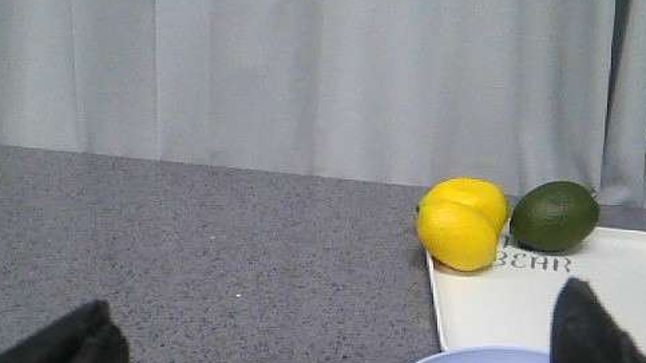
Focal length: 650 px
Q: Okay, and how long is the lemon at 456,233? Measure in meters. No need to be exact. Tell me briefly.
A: Roughly 0.08 m.
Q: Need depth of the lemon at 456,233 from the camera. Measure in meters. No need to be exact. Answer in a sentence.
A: That's 0.57 m.
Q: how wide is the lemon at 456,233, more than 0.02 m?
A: Yes
